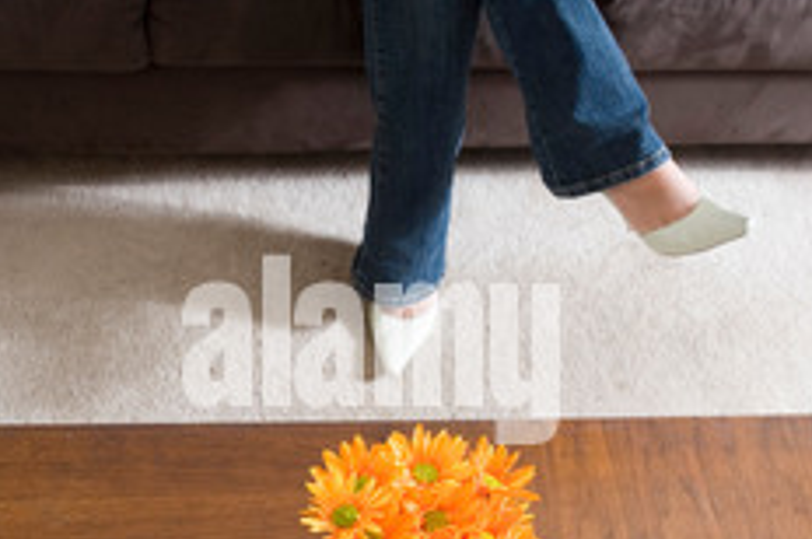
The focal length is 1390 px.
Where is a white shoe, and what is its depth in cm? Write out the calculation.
Location: (698, 229)
Edge pixels: (645, 243), (747, 218)
Size in the image = sqrt((747 - 645)^2 + (243 - 218)^2) = 105 px
Physical size ≈ 12.3 cm
Distance = focal length * physical size / size in the image = 1390 * 12.3 / 105 = 162.8 cm
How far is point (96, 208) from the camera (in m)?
2.062
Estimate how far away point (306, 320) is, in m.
1.969
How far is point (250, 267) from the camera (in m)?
2.017
